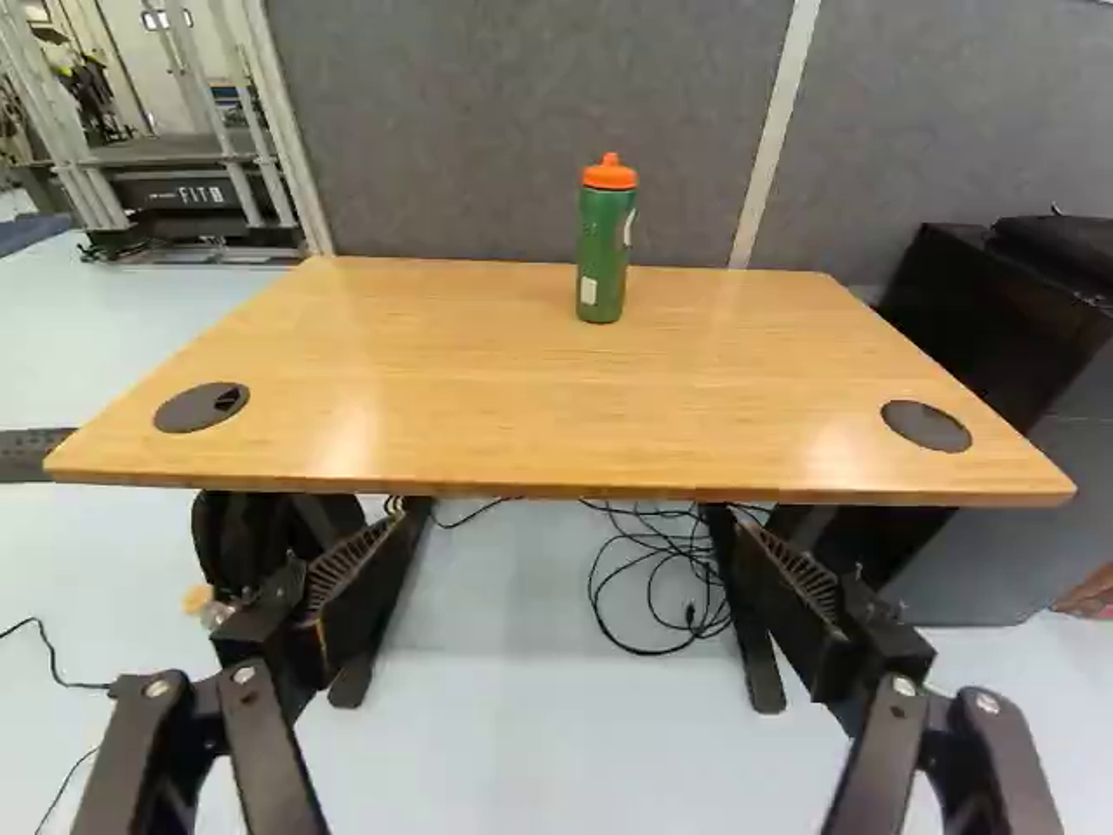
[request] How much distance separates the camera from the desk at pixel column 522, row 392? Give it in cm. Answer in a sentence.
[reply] The z-distance from the camera to the desk at pixel column 522, row 392 is 49.8 centimeters.
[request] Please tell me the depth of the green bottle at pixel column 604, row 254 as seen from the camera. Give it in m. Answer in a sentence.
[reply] Looking through the camera, the green bottle at pixel column 604, row 254 is about 0.565 meters away.
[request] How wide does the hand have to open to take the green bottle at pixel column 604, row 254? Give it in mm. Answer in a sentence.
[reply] From the image, the width of the green bottle at pixel column 604, row 254 is estimated at 71 millimeters.
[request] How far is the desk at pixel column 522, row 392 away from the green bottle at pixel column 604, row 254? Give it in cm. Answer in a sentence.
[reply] The direct distance between the desk at pixel column 522, row 392 and the green bottle at pixel column 604, row 254 works out to 22.9 centimeters.
